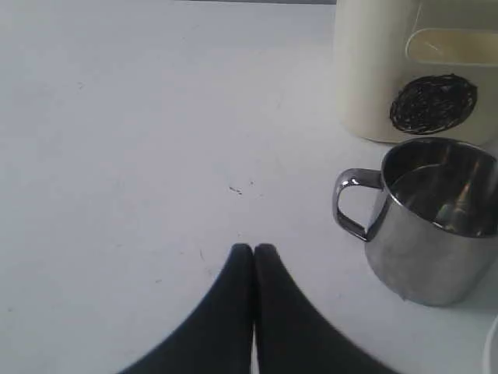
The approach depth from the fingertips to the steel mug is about 79 mm.
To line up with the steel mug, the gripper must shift right.
